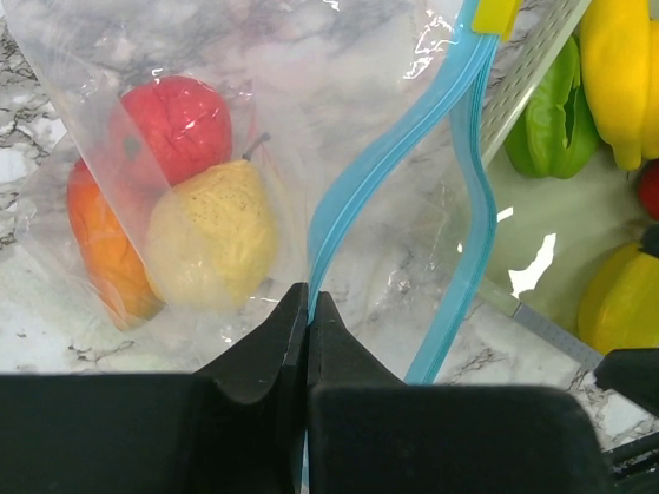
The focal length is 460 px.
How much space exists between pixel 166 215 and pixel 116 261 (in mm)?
52

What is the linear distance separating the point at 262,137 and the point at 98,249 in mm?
130

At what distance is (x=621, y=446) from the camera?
37.7cm

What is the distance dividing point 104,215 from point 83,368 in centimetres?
13.1

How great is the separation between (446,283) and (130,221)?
222 millimetres

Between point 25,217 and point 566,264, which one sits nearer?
point 25,217

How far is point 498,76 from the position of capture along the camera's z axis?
33.5 centimetres

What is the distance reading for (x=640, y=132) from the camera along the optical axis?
0.280 metres

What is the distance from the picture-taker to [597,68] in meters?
0.277

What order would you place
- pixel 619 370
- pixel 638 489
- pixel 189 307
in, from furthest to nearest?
pixel 638 489 > pixel 189 307 > pixel 619 370

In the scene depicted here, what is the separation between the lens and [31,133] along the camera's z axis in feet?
0.990

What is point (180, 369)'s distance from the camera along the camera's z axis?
0.328 m

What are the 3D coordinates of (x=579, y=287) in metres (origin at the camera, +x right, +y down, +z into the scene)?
(0.192, 0.031, 0.352)

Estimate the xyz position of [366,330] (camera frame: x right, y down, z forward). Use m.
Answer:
(0.027, 0.062, 0.342)

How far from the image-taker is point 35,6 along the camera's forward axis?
295 millimetres

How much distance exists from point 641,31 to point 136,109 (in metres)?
0.295

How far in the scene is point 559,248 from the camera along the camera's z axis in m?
0.348

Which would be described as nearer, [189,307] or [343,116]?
[189,307]

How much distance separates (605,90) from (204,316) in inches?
10.49

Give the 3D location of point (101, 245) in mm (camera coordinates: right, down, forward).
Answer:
(-126, -1, 253)

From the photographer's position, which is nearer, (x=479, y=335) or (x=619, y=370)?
(x=619, y=370)

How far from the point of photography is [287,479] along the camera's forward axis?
0.073m

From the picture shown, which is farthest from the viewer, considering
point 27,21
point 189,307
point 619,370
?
point 27,21
